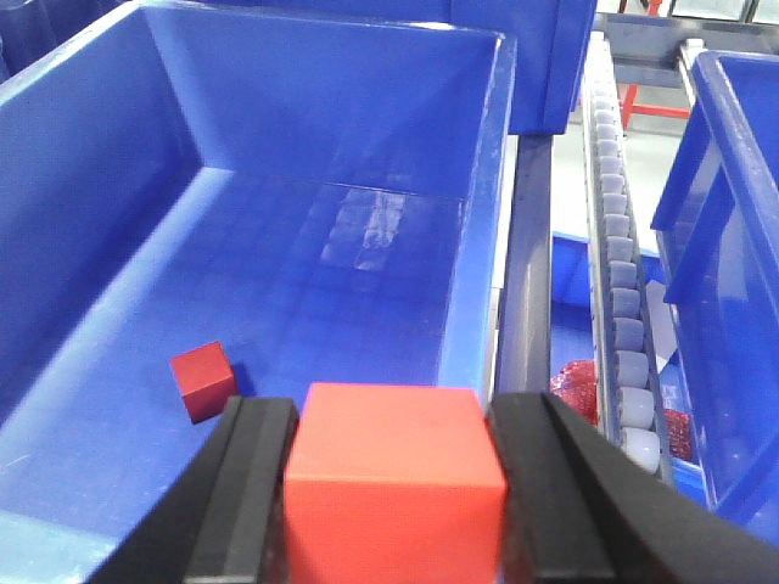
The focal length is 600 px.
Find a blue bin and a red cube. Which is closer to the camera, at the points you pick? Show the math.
Blue bin: pixel (111, 196), depth ≈ 53.7 cm
Red cube: pixel (392, 467), depth ≈ 8.9 cm
Comparison: 8.9 < 53.7
Answer: red cube
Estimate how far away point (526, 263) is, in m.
0.53
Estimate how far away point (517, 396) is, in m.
0.11
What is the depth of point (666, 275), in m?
0.54
